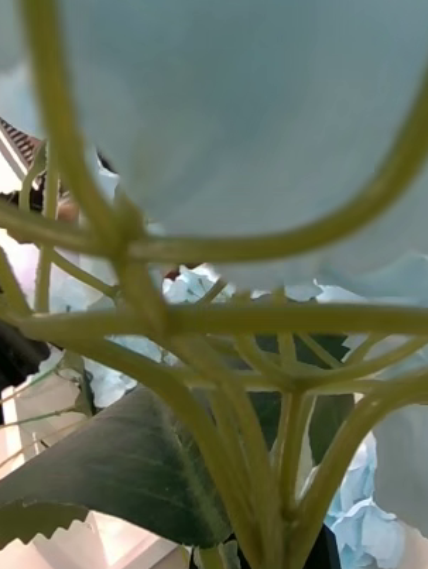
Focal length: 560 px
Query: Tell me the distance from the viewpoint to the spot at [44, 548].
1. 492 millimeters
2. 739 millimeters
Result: 1.
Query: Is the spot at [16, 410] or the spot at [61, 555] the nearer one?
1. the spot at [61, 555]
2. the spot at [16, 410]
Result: 1.
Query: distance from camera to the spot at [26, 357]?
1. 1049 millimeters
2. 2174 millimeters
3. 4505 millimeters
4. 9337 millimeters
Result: 1.
